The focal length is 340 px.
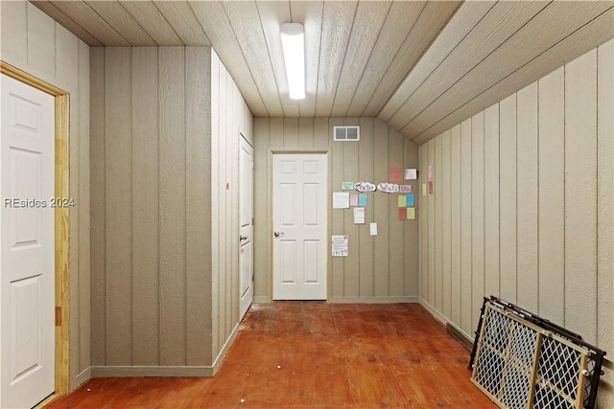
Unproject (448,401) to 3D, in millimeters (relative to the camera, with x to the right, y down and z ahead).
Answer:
(932, 1302, 2268)

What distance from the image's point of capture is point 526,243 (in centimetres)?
238

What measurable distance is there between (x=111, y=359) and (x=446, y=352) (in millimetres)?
2730

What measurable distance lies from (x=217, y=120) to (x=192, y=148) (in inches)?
13.4

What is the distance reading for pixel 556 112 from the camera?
207 centimetres

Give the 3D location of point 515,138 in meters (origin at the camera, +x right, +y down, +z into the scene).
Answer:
(1.52, -0.48, 2.51)

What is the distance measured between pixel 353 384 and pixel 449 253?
1.84 m

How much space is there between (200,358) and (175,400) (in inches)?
14.1

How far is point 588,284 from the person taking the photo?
183 cm

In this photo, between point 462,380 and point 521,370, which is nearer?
point 521,370

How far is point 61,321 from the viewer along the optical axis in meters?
2.34

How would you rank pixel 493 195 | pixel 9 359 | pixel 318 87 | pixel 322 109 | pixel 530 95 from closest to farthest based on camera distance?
pixel 9 359 → pixel 530 95 → pixel 493 195 → pixel 318 87 → pixel 322 109

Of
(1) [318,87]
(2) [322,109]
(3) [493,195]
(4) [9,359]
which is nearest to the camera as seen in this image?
(4) [9,359]

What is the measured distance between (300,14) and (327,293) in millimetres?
3433

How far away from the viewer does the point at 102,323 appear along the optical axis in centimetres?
259

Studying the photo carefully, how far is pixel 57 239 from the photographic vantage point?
233 centimetres

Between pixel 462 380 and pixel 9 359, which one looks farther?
pixel 462 380

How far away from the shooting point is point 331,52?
2.67m

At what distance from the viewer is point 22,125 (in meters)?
2.07

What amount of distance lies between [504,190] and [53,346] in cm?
341

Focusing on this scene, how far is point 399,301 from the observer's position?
4570mm

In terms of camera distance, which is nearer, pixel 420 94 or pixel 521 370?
pixel 521 370

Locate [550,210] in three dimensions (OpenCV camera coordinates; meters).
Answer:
(1.50, 0.04, 2.13)
